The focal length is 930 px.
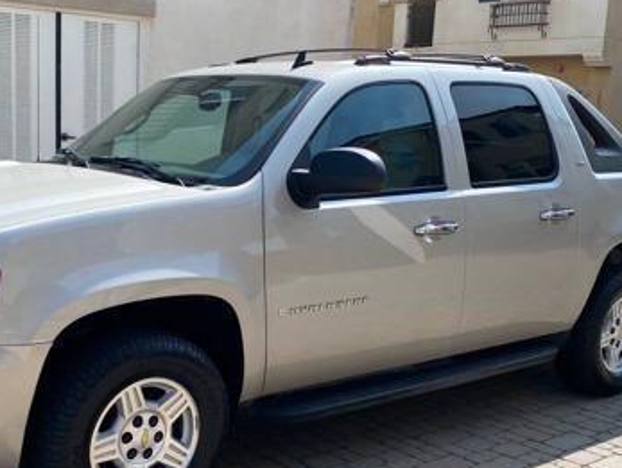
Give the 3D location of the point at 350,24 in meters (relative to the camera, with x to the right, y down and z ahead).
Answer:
(0.52, -2.80, 12.71)

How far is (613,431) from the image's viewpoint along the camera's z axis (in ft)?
18.0

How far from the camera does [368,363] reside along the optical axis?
4.52 metres

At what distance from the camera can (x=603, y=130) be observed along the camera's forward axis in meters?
5.93

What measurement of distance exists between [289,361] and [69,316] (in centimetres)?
113

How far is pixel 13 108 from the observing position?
9.31m

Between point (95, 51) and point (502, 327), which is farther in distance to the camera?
point (95, 51)

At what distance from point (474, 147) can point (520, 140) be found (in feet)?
1.48

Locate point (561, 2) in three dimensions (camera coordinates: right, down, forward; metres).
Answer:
(5.45, -5.05, 21.24)

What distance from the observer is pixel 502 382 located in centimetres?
631

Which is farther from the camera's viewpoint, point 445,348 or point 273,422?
point 445,348

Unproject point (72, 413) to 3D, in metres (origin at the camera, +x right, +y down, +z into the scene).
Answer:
(-0.89, 0.67, 3.41)

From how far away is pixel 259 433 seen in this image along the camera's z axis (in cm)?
505

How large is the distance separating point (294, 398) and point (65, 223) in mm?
1441

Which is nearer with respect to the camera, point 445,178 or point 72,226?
point 72,226

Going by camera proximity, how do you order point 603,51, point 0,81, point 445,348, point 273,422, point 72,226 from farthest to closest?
point 603,51 > point 0,81 > point 445,348 > point 273,422 > point 72,226

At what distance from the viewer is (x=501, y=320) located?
16.8 feet

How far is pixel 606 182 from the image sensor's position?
18.7 ft

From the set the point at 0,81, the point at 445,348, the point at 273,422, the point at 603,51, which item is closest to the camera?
the point at 273,422

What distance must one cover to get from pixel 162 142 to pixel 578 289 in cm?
261

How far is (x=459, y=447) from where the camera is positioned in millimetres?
5078

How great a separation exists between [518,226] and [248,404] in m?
1.85

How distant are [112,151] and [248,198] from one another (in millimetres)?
1053
